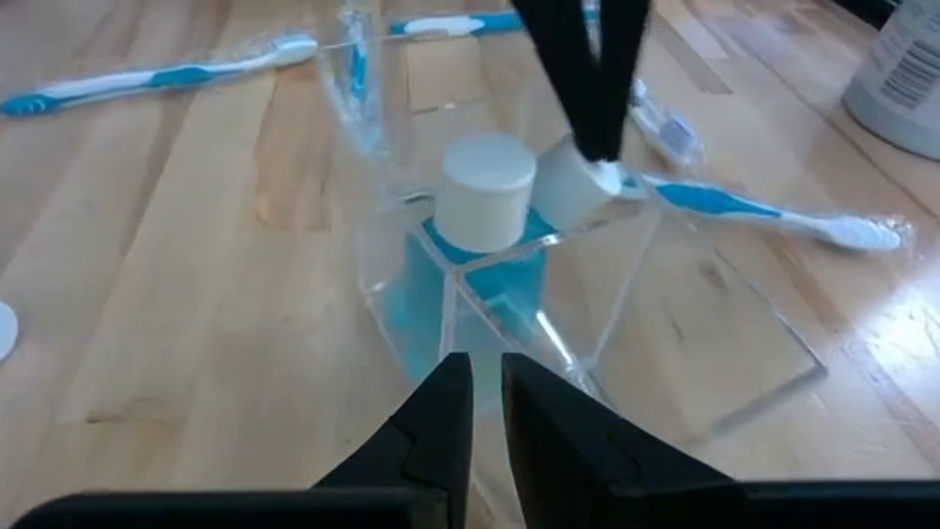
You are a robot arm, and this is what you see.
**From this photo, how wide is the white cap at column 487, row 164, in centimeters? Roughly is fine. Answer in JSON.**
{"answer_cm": 2}

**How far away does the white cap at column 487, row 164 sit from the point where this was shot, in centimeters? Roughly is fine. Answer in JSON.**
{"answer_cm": 12}

